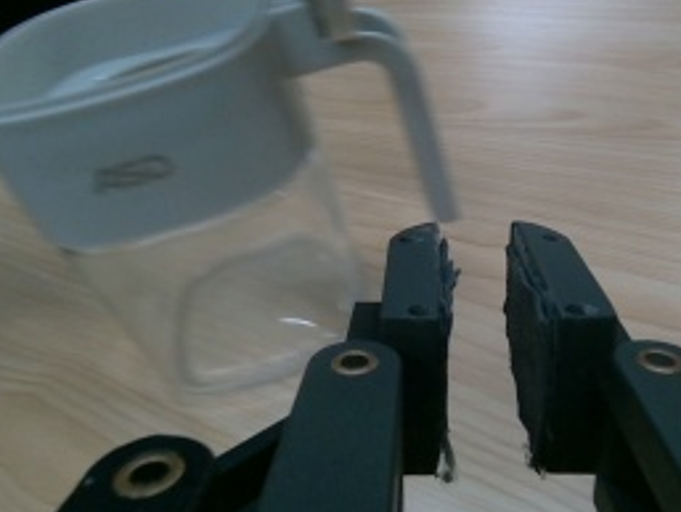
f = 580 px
(1) Depth comparison between the point at (348, 378) and the point at (459, 96): which is farther?
Solution: point at (459, 96)
(2) depth of the point at (377, 441)
Use mm. Leave out the unit.
Solution: 58
(3) Compute the depth of the point at (324, 269) in camera coordinates. Use mm. Leave out the unit.
Solution: 209
(4) Report the depth difference of the point at (287, 404) with respect to the point at (467, 481). Use mm. Leave out the unit.
Solution: 35
(5) Estimate how far from the lens the point at (160, 378) is. Use mm. Leave out the unit.
Solution: 205
(6) If you measured straight from the point at (348, 378) to the point at (467, 481) with a ruler, what would you get, in mm? Leave out the unit.
Solution: 97
